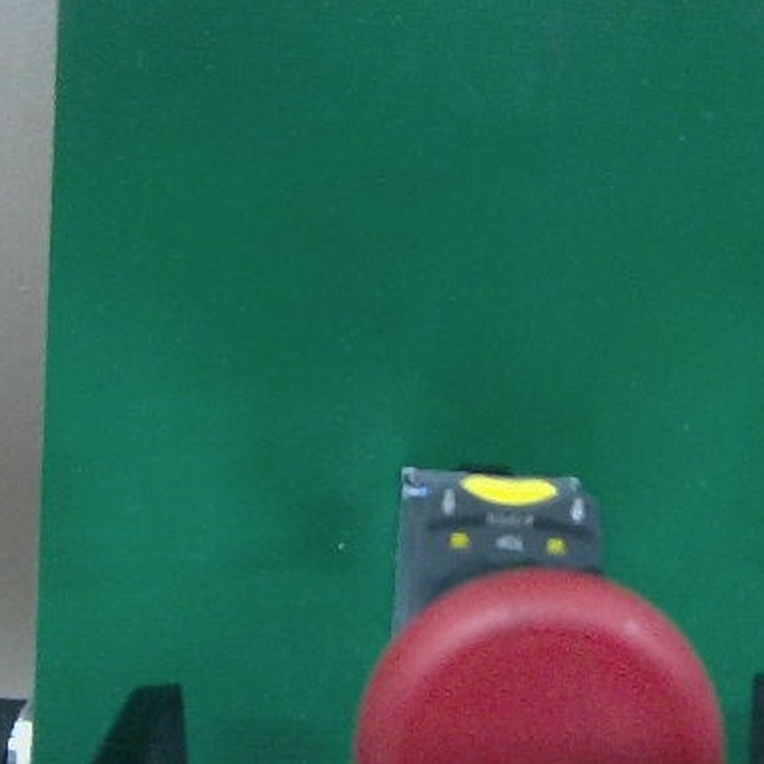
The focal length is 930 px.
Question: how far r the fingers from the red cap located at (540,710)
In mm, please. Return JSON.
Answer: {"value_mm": 29}

